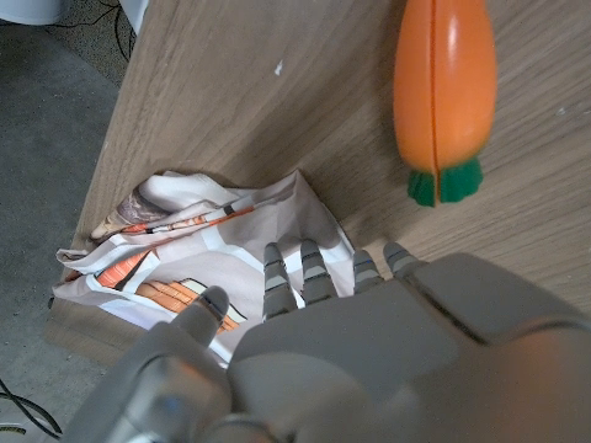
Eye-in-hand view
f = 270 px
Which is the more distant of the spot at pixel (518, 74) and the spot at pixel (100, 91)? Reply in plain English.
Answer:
Farther: the spot at pixel (100, 91)
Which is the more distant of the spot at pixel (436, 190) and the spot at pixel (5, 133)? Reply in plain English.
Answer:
I'd go with the spot at pixel (5, 133).
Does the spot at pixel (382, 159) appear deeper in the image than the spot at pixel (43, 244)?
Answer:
no
